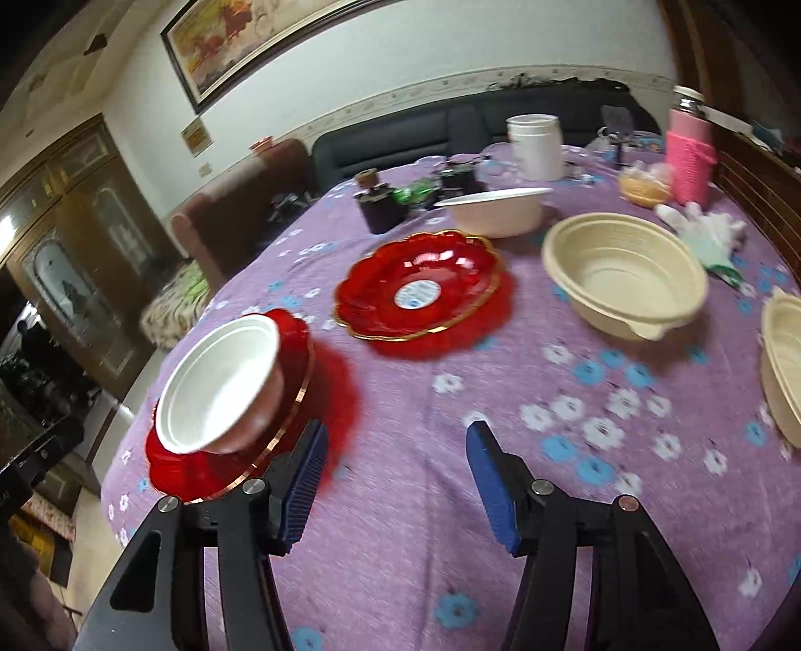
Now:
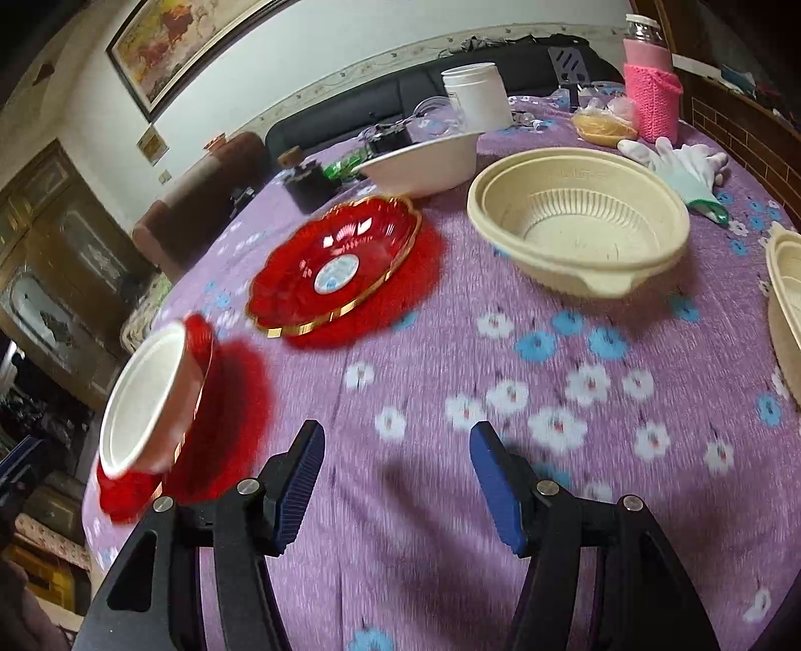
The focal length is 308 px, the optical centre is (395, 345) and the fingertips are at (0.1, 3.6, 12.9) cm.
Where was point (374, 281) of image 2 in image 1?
[459, 306]
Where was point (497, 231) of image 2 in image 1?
[567, 279]
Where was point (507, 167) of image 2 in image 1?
[573, 225]
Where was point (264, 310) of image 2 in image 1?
[352, 317]
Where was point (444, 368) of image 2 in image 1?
[519, 384]
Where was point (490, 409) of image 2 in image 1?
[555, 416]
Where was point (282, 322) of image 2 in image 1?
[372, 330]
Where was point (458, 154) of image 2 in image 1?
[530, 207]
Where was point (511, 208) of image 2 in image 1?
[574, 260]
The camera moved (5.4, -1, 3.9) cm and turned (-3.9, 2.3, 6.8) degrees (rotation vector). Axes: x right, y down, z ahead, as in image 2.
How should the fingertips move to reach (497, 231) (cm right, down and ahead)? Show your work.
Match in image 1: (567, 279)
Lens distortion: too large to triangulate
Estimated depth ≈ 14.7 cm
Right of the camera ≈ 5.3 cm
Down from the camera ≈ -6.0 cm
From the fingertips = (right, down, depth) − fingertips = (5.3, -6.0, 14.7) − (0.1, 3.6, 12.9) = (5.2, -9.6, 1.8) cm
If I closed now, would that point be between the fingertips? no
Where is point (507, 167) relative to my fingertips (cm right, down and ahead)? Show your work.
Match in image 1: (573, 225)
Lens distortion: too large to triangulate
Estimated depth ≈ 19.0 cm
Right of the camera ≈ 8.3 cm
Down from the camera ≈ -13.3 cm
From the fingertips = (right, down, depth) − fingertips = (8.3, -13.3, 19.0) − (0.1, 3.6, 12.9) = (8.2, -16.9, 6.1) cm
If I closed now, would that point be between the fingertips? no
